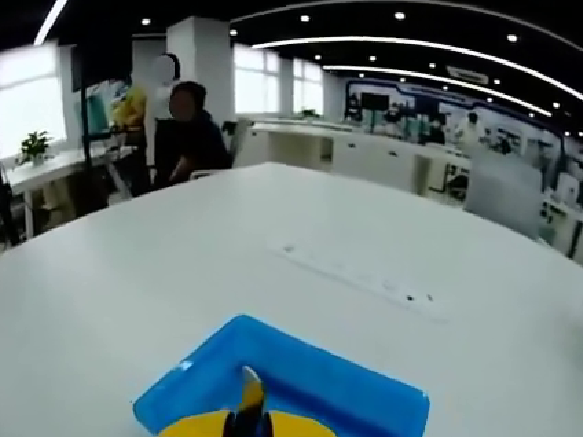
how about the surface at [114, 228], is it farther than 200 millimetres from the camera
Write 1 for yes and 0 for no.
1
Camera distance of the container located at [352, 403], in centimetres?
18.8 centimetres
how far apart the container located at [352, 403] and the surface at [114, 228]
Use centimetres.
52.3 centimetres
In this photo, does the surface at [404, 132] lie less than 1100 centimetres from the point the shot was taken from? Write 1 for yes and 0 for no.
1
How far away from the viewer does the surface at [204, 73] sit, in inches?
136.2 inches
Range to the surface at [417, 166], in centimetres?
238.0 centimetres
